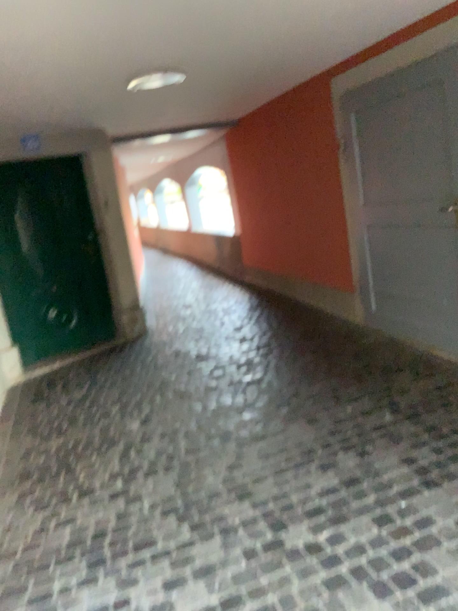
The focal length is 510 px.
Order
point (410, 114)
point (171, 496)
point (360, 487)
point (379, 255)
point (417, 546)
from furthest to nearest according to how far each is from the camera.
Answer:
point (379, 255) → point (410, 114) → point (171, 496) → point (360, 487) → point (417, 546)

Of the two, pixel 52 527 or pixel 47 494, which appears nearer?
pixel 52 527

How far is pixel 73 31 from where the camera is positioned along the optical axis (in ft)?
7.38

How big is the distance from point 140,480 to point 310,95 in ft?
11.0

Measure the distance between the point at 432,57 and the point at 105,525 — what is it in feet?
10.1

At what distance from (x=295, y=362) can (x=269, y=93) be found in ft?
7.74

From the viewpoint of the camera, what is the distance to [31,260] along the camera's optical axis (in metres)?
4.79

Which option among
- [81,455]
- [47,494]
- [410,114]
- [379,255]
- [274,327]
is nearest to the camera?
[47,494]

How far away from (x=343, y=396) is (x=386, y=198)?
146 centimetres

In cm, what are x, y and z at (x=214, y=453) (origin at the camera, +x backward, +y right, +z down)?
(-279, -7, 84)

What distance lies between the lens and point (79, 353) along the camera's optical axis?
4.91 m

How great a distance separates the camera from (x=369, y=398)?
3.13m

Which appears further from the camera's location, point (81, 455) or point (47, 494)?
point (81, 455)

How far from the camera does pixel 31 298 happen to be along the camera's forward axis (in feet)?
15.6

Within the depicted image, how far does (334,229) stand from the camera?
448cm

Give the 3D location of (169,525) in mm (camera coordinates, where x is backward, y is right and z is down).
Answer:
(-2244, -255, 986)

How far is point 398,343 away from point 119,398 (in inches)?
83.9

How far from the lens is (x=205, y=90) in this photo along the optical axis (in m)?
3.80

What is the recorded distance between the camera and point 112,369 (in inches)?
175

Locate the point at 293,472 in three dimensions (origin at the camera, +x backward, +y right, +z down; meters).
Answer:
(-2.48, 0.32, 0.84)

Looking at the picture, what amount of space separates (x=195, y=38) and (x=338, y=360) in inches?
92.6

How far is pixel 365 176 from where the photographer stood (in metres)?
3.88

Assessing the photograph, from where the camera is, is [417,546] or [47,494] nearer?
[417,546]
